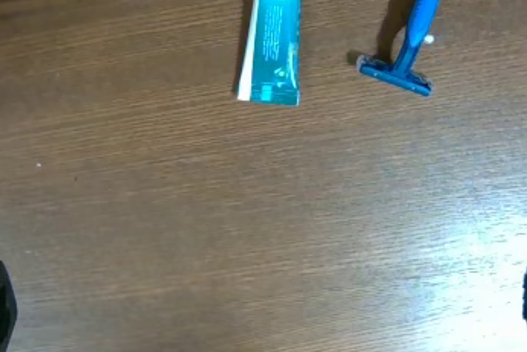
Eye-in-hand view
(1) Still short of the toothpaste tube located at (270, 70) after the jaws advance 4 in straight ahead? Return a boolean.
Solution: True
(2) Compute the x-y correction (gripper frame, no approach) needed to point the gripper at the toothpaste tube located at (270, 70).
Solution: You'd move 0.4 in right and 0.9 in down.
